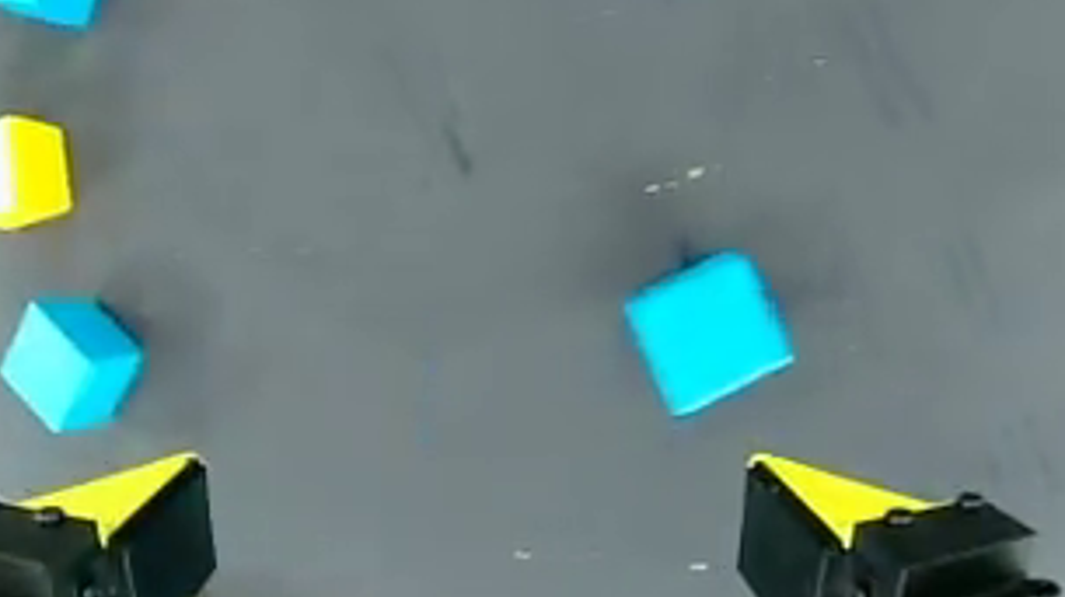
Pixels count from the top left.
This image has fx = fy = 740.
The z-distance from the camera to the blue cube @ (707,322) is 17.2 centimetres.
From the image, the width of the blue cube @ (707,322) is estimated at 3.4 centimetres.
